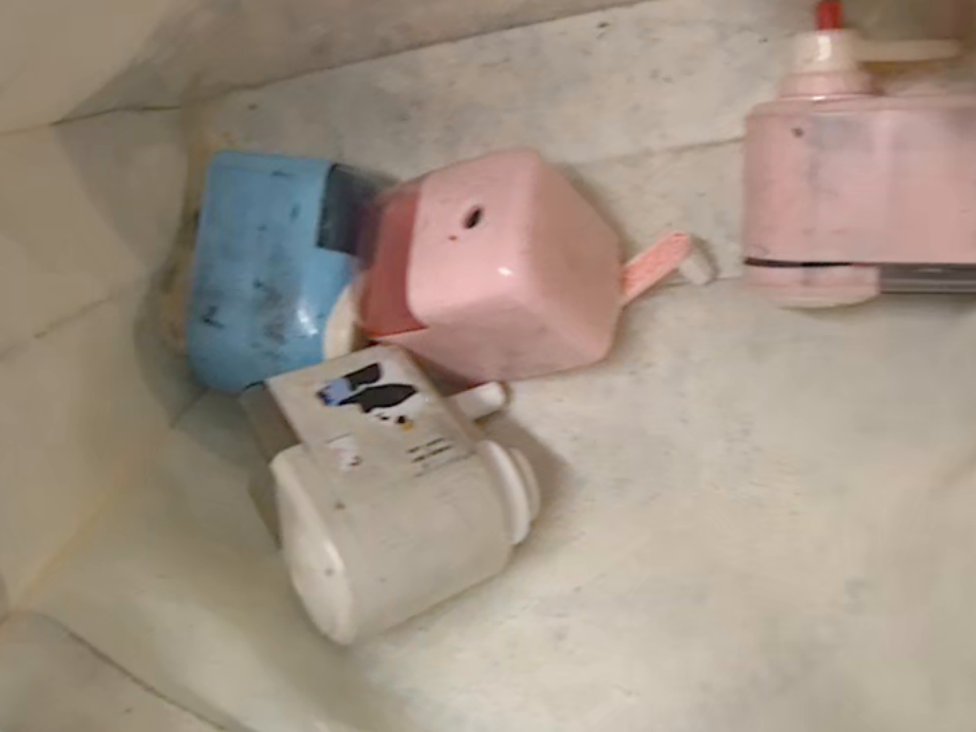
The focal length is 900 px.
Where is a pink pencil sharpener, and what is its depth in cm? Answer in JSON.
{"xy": [489, 290], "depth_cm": 28.8}
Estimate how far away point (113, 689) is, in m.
0.229
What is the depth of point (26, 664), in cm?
21.6
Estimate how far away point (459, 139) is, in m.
0.344
